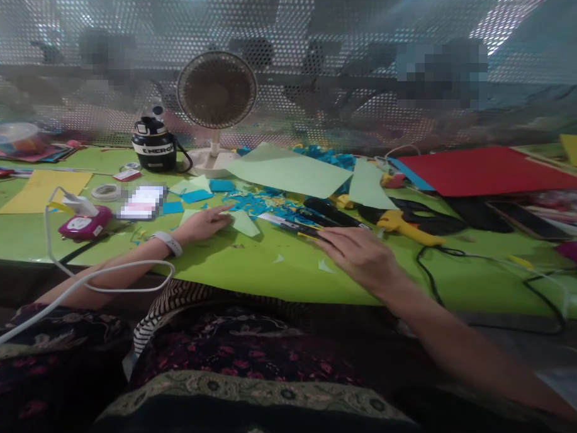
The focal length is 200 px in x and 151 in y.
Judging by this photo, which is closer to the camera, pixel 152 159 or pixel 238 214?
pixel 238 214

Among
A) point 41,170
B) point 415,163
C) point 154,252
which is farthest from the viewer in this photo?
point 415,163

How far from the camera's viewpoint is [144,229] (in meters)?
0.332

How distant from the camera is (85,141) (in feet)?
1.728

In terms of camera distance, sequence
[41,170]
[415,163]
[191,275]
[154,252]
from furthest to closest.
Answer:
[415,163] > [41,170] > [191,275] > [154,252]

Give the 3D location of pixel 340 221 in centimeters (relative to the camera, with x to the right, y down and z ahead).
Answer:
(9.8, 1.4, 46.9)

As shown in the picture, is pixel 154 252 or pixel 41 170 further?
pixel 41 170

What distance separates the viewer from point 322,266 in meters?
0.383

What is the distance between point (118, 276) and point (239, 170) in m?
0.466

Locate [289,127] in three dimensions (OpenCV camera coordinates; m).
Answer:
(-0.004, -0.558, 1.013)

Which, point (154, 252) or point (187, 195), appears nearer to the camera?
point (154, 252)

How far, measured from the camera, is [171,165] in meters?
0.503

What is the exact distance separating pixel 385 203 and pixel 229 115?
0.485 meters

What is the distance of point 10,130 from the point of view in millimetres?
344

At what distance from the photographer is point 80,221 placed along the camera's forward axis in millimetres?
262

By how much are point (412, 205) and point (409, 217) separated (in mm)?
70

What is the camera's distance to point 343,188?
0.607 m

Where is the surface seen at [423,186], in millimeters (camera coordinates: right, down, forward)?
(346, -107, 718)

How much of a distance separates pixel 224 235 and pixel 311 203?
0.208m

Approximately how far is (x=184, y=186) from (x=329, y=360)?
1.652 feet

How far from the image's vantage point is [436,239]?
49.7 centimetres

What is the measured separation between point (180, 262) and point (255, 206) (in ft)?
0.831

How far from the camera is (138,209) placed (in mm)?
371
